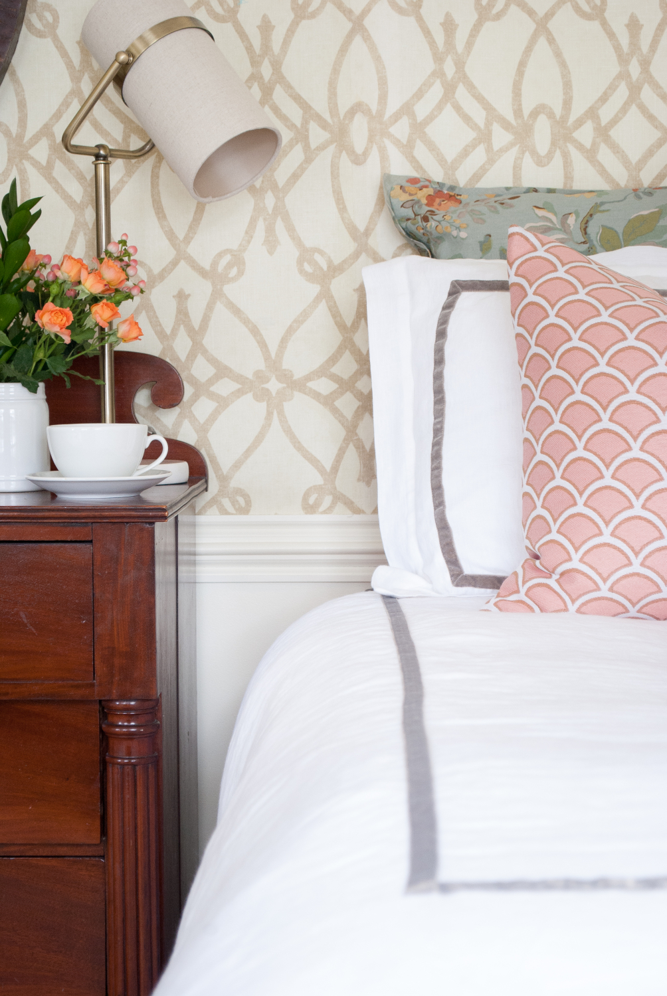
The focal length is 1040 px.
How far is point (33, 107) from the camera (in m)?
1.449
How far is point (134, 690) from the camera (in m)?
1.067
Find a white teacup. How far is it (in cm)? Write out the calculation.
Position in the image: (101, 448)
Endpoints: (49, 448), (167, 449)
Span in the image = √((167 − 49)² + (449 − 448)²) = 118 px
Actual span ≈ 12.6 cm
Depth = focal length × actual span / span in the image = 1040 × 12.6 / 118 = 111.1 cm
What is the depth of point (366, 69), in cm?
144.0
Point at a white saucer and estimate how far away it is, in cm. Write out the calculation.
Position in the image: (95, 484)
Endpoints: (26, 479), (161, 483)
Span in the image = √((161 − 26)² + (483 − 479)²) = 135 px
Actual span ≈ 14.4 cm
Depth = focal length × actual span / span in the image = 1040 × 14.4 / 135 = 110.9 cm
